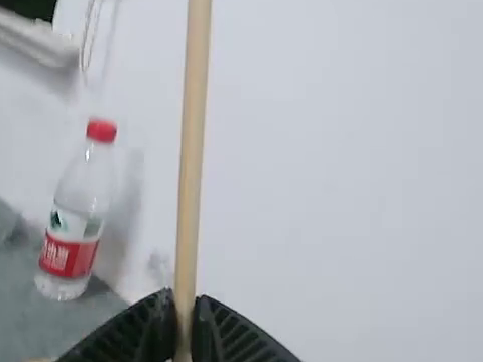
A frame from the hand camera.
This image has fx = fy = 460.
Not the length, the width: how wide is the bottle @ 86,184? Roughly is fine.
6 cm
depth from camera for the bottle @ 86,184
Roughly is fine.
50 cm
